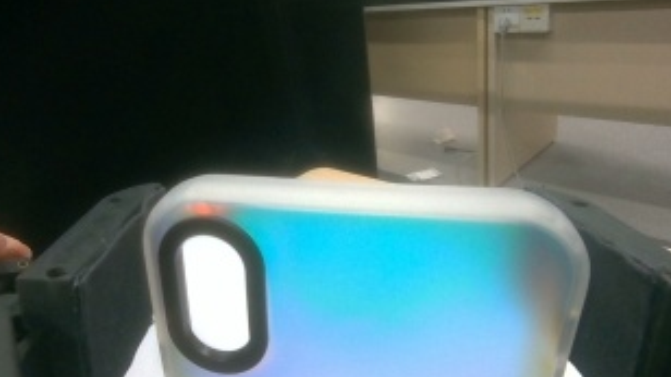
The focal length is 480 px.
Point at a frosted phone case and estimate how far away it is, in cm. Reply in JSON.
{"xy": [417, 282], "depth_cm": 7.6}
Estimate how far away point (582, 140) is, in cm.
205.1
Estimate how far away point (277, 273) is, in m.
0.078
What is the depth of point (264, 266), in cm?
7.8
